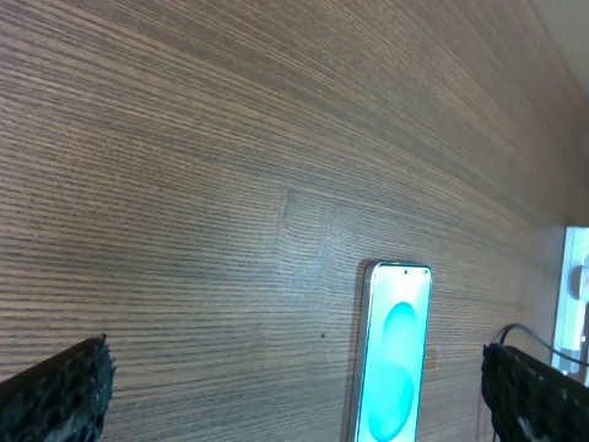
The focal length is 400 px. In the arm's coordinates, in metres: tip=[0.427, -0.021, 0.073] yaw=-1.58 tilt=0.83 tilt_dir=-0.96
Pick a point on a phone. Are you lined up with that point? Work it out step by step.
Phone: pixel (398, 281)
Where the gripper would land if lowered vertically: (156, 301)
Offset right in the picture ≈ 0.160 m
Offset up in the picture ≈ -0.007 m, ignoring height (the point only appears above the landing spot because of the viewpoint)
Picture right, in the arm's axes = (cos(yaw), sin(yaw)) = (cos(-1.58), sin(-1.58)) = (-0.009, -1.000)
Picture up, in the arm's axes = (-sin(yaw), cos(yaw)) = (1.000, -0.009)
Move = offset right × picture right + offset up × picture up = 0.160 × (-0.009, -1.000) + (-0.007) × (1.000, -0.009) = (-0.008, -0.160) m
Target = tip + move = (0.427, -0.021) + (-0.008, -0.160) = (0.419, -0.181) m
Distance to move = √((-0.008)² + (-0.160)²) = 0.160 m
Lined up (within 0.02 m)? 0.160 ≥ 0.02, so no
